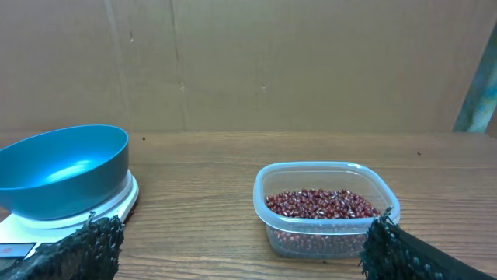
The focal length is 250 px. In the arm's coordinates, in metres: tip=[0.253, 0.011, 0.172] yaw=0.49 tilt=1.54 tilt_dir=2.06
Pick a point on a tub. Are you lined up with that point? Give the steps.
Tub: at (268, 214)
Spot straight below the gripper: below the picture
Error right in the picture ≈ 0.021 m
Error up in the picture ≈ 0.131 m
Picture right, in the arm's axes = (cos(yaw), sin(yaw)) = (cos(0.49), sin(0.49)) = (0.882, 0.471)
Picture up, in the arm's axes = (-sin(yaw), cos(yaw)) = (-0.471, 0.882)
Move = error right × picture right + error up × picture up = 0.021 × (0.882, 0.471) + 0.131 × (-0.471, 0.882) = (-0.043, 0.125) m
Target = tip + move = (0.253, 0.011) + (-0.043, 0.125) = (0.210, 0.136) m
Length of the move = √((-0.043)² + 0.125²) = 0.132 m
Lined up (within 0.02 m)? 0.132 ≥ 0.02, so no
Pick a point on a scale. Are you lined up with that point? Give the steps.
Scale: at (120, 203)
Spot straight below the gripper: below the picture
Error right in the picture ≈ -0.181 m
Error up in the picture ≈ 0.207 m
Picture right, in the arm's axes = (cos(yaw), sin(yaw)) = (cos(0.49), sin(0.49)) = (0.882, 0.471)
Picture up, in the arm's axes = (-sin(yaw), cos(yaw)) = (-0.471, 0.882)
Move = error right × picture right + error up × picture up = -0.181 × (0.882, 0.471) + 0.207 × (-0.471, 0.882) = (-0.257, 0.097) m
Target = tip + move = (0.253, 0.011) + (-0.257, 0.097) = (-0.004, 0.108) m
Length of the move = √((-0.257)² + 0.097²) = 0.275 m
Lined up (within 0.02 m)? 0.275 ≥ 0.02, so no
